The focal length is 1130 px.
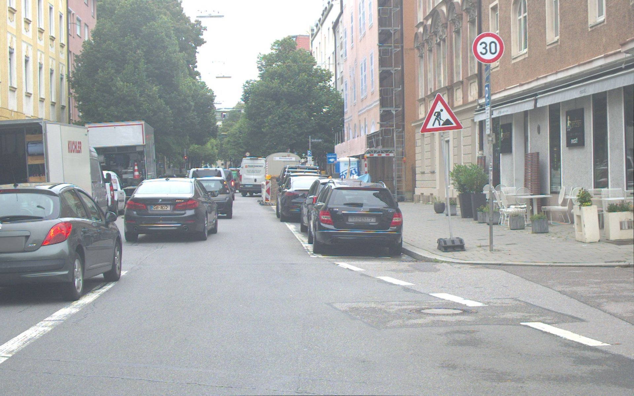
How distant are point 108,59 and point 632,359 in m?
60.1

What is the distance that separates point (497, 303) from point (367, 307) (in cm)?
162

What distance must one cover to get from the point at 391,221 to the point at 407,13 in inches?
1581

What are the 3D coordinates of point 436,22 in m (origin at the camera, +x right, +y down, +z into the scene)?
(5.39, -7.55, 50.26)

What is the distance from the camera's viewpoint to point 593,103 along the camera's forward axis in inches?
1075

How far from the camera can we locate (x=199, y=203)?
2527 centimetres

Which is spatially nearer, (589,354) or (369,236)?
(589,354)

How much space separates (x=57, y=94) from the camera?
64.5 metres

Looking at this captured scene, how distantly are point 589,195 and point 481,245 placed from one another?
5.47 metres

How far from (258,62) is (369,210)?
5797 cm

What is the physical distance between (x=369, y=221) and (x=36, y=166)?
1356 cm

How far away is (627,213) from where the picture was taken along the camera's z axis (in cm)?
2165

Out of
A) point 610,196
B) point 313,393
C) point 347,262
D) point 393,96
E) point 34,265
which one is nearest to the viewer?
point 313,393

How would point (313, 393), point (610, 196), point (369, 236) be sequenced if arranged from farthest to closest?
1. point (610, 196)
2. point (369, 236)
3. point (313, 393)

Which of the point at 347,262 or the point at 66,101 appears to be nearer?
the point at 347,262

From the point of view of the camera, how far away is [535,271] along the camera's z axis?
17.8 metres

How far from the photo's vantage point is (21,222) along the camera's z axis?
44.4 feet

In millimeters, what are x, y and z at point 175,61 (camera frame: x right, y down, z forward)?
(-8296, -7852, 67408)

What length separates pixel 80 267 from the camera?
44.7 ft

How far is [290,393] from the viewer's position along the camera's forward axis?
7.93 metres

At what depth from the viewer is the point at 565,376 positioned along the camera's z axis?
8724mm

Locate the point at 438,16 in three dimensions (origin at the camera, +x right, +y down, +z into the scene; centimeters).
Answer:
(537, -767, 4913)

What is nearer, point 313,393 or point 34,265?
point 313,393
